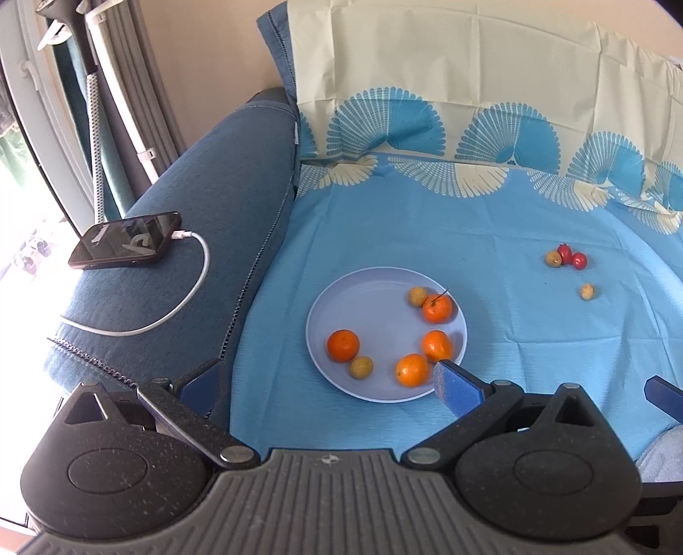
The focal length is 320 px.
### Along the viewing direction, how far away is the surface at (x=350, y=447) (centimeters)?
31 cm

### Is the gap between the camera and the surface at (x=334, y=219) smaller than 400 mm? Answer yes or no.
no

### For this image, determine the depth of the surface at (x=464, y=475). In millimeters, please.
49 mm

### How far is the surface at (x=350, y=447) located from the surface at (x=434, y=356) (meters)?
0.14 m

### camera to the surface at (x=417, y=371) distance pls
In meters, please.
0.33 m

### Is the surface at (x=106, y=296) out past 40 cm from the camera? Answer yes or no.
no

